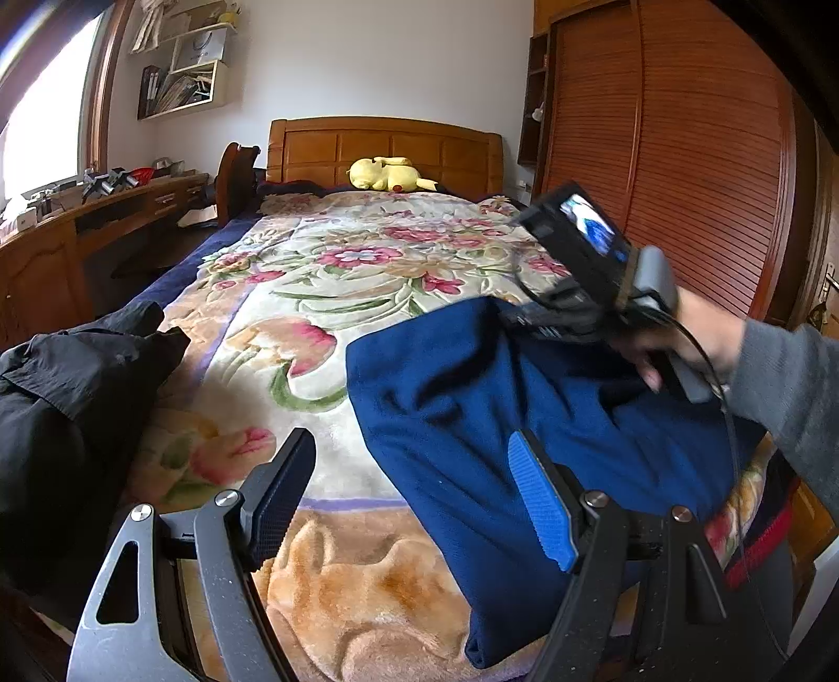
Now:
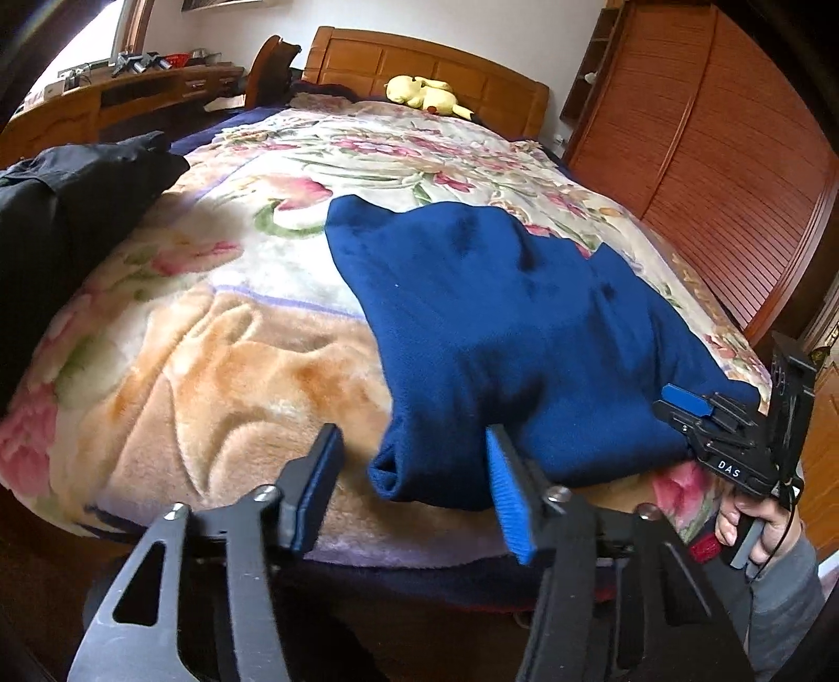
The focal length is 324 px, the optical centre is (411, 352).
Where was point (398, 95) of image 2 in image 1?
[362, 180]
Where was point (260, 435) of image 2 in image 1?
[375, 640]
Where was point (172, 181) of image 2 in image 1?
[178, 362]
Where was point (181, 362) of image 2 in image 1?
[283, 595]
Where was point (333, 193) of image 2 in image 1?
[337, 340]
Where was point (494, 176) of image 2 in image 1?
[476, 257]
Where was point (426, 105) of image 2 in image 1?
[391, 185]
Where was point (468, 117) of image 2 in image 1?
[433, 188]
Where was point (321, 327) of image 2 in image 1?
[382, 527]
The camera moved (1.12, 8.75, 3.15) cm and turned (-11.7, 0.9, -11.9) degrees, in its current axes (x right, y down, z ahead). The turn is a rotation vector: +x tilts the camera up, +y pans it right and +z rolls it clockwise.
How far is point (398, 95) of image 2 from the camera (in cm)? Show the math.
Same point in image 1: (362, 180)
Lens distortion: too large to triangulate
Depth ≈ 128.8 cm
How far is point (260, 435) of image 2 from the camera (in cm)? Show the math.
Same point in image 1: (375, 640)
Lens distortion: too large to triangulate
Depth ≈ 11.9 cm
